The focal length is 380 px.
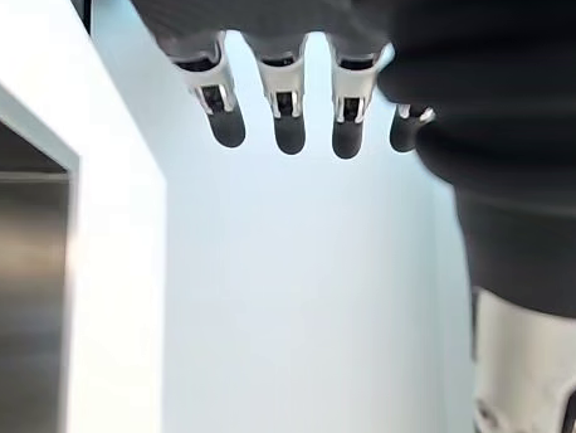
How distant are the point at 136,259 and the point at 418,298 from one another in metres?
1.267

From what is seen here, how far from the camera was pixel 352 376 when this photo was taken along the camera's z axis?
1657mm

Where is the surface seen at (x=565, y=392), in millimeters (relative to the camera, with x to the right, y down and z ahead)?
(54, 34, 69)

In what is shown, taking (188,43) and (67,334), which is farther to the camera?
(67,334)

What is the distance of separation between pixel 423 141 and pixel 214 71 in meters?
0.080

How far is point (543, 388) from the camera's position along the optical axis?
7.1cm

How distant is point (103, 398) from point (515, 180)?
1.970 feet

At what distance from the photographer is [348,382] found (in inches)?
65.29

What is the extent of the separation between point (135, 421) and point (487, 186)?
83.4cm

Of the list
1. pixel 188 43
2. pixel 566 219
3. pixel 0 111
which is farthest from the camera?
pixel 0 111

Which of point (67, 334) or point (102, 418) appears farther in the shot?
point (102, 418)

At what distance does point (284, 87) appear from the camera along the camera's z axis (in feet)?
0.498

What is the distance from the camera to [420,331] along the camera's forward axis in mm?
1630

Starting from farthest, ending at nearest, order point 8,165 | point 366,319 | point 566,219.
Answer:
point 366,319, point 8,165, point 566,219

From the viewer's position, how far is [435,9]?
0.172 feet

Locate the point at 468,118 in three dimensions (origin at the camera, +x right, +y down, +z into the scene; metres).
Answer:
(0.029, -0.016, 0.057)

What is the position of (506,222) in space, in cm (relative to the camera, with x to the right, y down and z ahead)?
(3.8, 0.1, 6.2)

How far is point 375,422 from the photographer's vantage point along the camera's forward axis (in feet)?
5.375

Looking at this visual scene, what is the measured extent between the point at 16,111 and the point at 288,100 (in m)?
0.230

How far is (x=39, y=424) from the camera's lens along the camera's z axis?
1.089ft

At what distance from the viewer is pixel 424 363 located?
1.624 meters

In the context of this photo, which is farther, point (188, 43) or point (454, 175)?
point (188, 43)

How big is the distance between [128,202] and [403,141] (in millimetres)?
582
